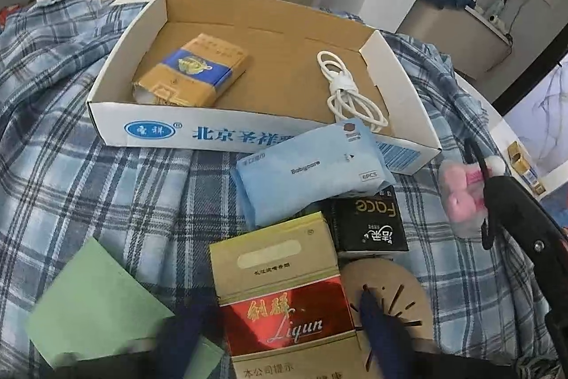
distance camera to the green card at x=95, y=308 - 103 mm
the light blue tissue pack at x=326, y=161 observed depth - 133 mm
